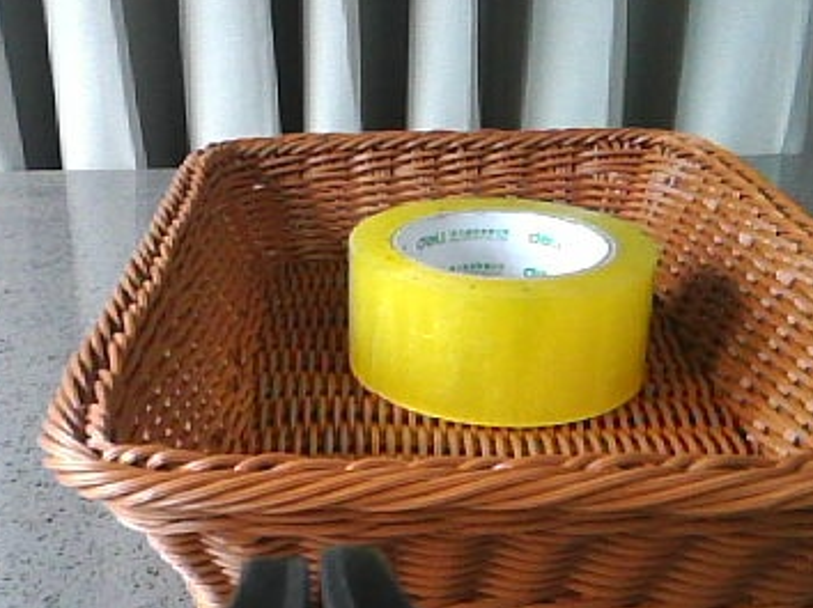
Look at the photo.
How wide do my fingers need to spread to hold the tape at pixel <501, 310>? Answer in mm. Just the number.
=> 106
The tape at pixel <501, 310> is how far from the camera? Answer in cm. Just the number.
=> 36.9
